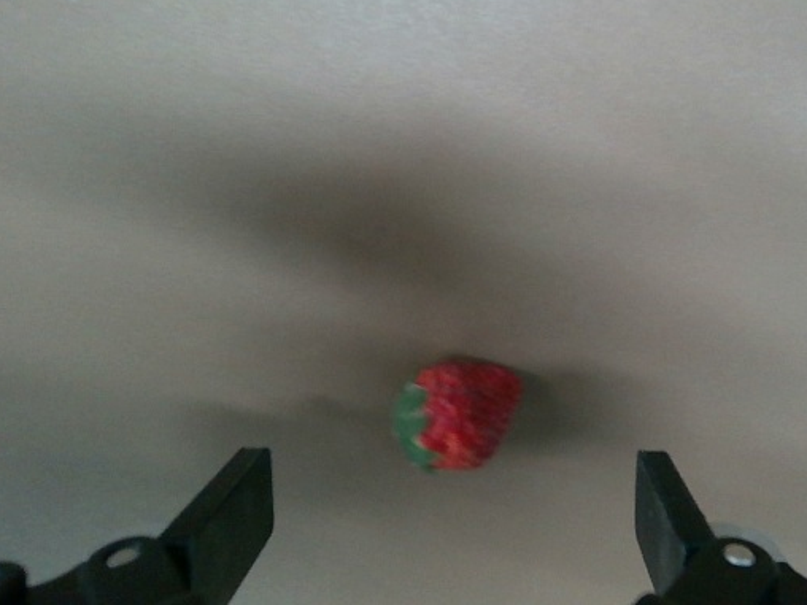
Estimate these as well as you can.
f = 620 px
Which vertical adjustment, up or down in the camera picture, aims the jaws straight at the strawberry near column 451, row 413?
up
